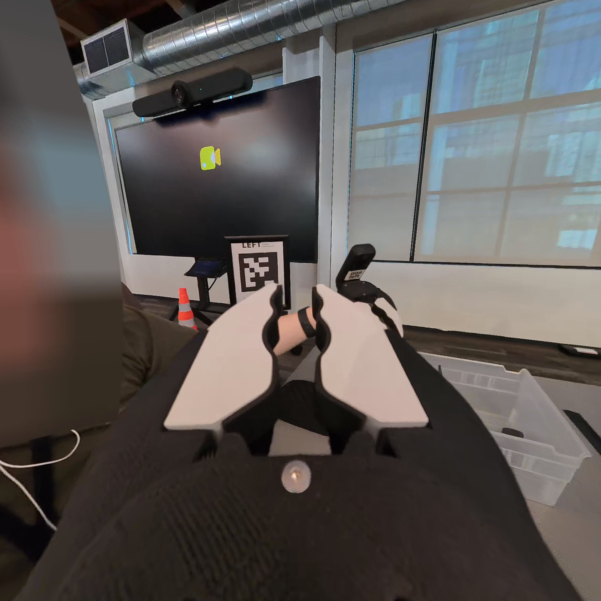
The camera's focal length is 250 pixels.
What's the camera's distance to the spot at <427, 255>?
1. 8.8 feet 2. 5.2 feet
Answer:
1. 8.8 feet
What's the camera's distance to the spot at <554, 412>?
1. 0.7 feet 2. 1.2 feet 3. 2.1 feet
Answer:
2. 1.2 feet
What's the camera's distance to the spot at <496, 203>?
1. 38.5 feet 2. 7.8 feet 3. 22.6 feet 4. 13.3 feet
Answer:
2. 7.8 feet
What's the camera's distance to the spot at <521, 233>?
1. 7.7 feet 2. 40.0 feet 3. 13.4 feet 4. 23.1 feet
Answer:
1. 7.7 feet
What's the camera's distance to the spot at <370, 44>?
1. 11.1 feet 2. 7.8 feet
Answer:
2. 7.8 feet
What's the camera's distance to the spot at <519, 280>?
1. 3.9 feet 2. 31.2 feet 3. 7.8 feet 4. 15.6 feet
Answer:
3. 7.8 feet
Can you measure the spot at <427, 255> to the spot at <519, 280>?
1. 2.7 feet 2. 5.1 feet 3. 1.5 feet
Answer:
1. 2.7 feet
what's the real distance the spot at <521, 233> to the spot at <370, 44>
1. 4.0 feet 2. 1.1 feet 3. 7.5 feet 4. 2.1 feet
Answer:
3. 7.5 feet
